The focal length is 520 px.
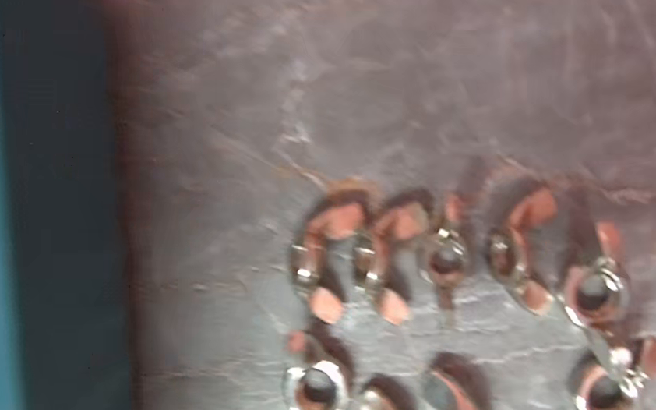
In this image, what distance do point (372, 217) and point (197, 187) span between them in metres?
0.053

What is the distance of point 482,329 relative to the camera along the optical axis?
5.94 inches

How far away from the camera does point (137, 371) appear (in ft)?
0.559

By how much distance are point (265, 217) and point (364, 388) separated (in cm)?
5.7

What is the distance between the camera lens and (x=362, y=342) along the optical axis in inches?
6.18

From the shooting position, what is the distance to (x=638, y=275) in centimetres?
14.3

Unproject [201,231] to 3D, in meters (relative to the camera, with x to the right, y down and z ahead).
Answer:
(-0.037, 0.008, 0.166)

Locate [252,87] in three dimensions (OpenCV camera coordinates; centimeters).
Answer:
(-2.1, -3.1, 16.3)

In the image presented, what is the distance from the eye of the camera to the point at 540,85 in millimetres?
148

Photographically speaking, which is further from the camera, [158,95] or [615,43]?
[158,95]

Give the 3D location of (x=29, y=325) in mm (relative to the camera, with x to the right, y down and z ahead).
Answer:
(-58, 23, 109)

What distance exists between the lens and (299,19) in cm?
16.0

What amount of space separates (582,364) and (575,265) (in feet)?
0.093

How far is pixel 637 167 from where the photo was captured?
0.143 meters

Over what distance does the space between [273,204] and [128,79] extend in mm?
55

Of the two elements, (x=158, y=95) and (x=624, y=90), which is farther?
(x=158, y=95)

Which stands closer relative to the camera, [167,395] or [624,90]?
[624,90]

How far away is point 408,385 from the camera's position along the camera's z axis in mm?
155

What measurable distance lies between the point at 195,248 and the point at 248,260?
0.016 metres

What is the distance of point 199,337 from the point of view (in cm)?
16.6

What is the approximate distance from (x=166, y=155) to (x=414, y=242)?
0.078 meters
